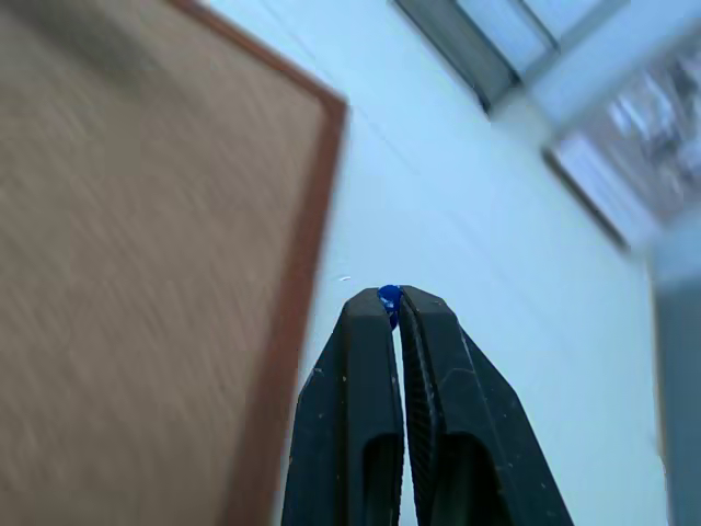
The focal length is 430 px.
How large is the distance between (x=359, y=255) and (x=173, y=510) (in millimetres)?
152

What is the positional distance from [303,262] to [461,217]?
0.580 ft

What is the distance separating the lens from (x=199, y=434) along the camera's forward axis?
145mm

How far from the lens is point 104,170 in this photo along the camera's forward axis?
0.17m

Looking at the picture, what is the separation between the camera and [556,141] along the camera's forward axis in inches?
20.20

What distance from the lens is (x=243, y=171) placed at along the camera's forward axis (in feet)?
0.71

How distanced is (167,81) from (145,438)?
17.2 cm

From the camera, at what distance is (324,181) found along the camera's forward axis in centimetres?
24.6

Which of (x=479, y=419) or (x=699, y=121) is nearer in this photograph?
(x=479, y=419)

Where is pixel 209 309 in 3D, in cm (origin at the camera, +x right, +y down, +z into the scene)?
(-5.4, 1.8, 17.0)

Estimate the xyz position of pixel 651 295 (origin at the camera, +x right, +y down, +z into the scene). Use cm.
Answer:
(36.5, 3.8, 50.9)

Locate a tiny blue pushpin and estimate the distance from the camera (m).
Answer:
(389, 292), 0.097 m

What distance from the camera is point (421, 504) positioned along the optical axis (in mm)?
66

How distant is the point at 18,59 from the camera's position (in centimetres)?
17.5

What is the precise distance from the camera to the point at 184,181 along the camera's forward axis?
0.633 ft

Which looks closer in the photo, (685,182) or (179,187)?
(179,187)

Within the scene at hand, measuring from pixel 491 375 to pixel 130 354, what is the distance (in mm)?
124

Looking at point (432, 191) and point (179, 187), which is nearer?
point (179, 187)
